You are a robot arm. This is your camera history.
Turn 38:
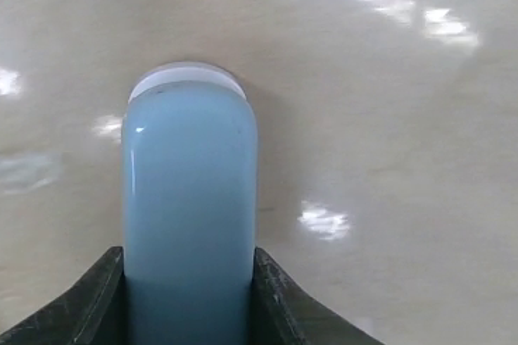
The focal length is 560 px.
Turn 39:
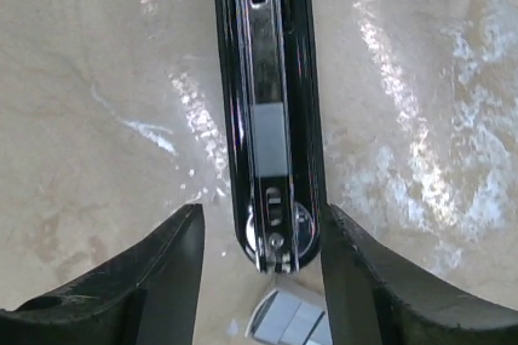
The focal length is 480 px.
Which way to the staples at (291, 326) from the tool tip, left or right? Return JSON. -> {"estimate": "right"}
